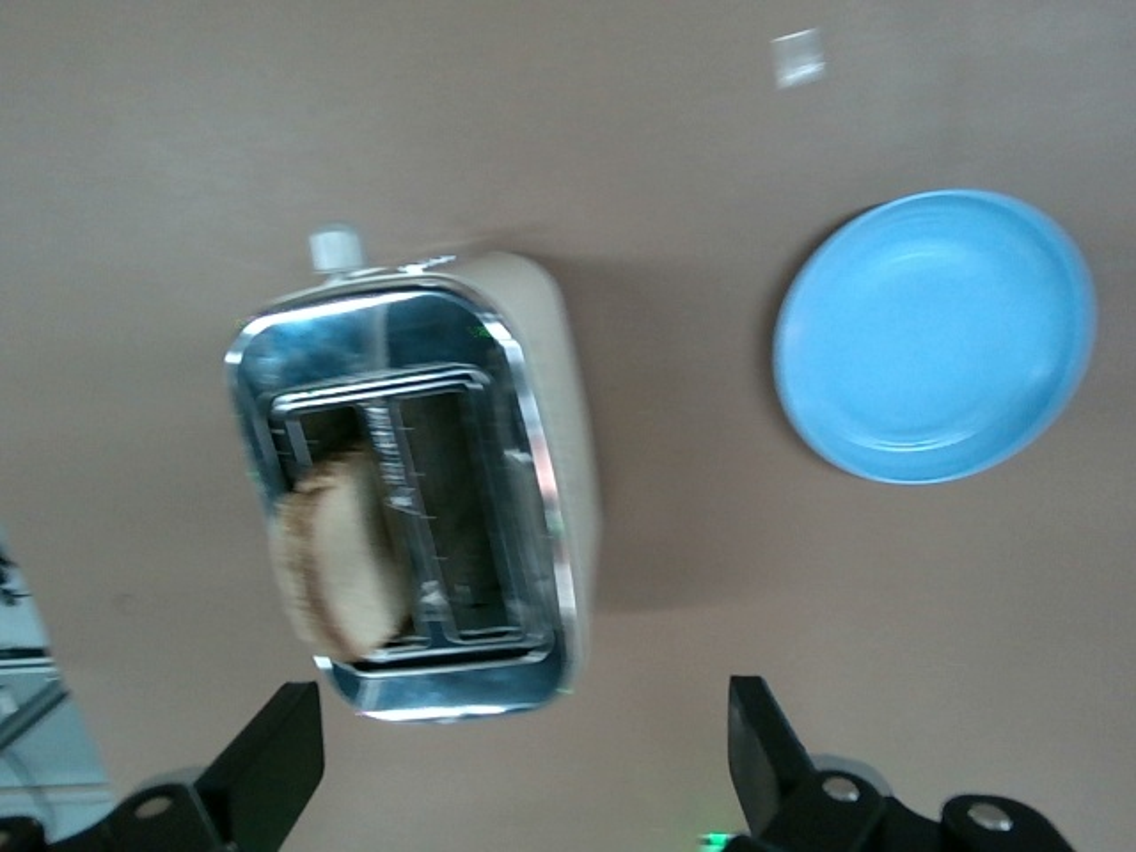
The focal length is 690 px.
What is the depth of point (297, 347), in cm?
32.3
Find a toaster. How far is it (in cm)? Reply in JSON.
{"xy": [426, 480], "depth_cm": 34.3}
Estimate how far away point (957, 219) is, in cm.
43.9
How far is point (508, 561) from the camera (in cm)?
35.8
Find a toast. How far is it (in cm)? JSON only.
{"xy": [347, 560], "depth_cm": 33.3}
